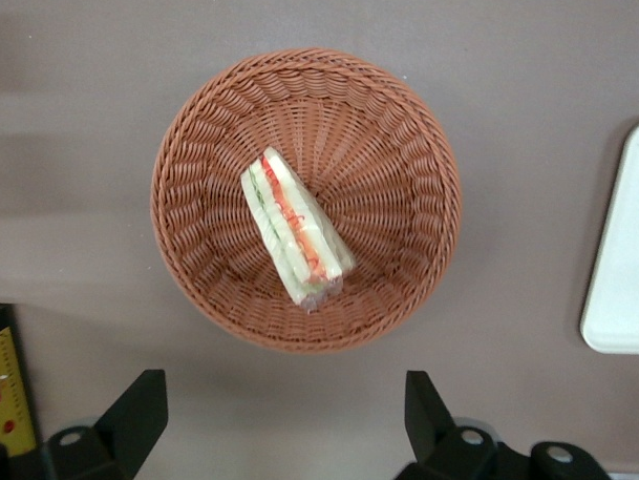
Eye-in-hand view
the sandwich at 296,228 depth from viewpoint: 13.6 in.
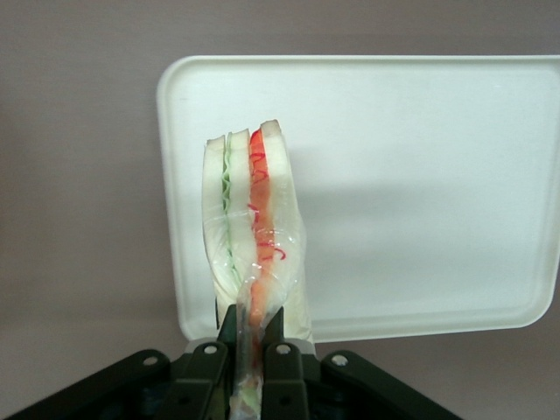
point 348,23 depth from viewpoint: 11.2 in.
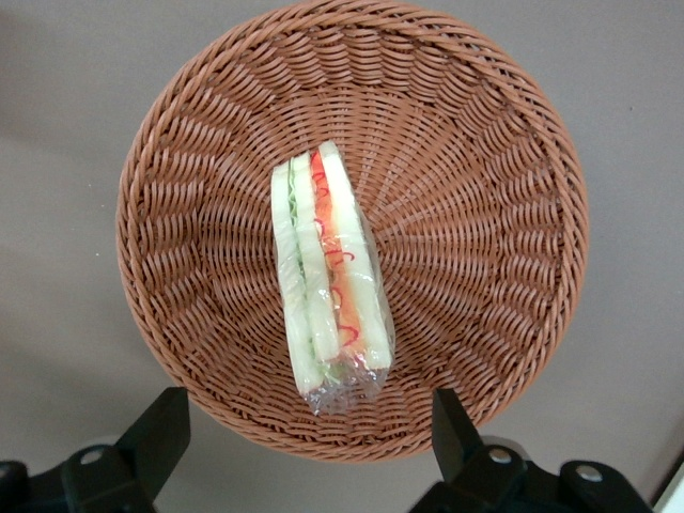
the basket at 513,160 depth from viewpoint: 10.3 in.
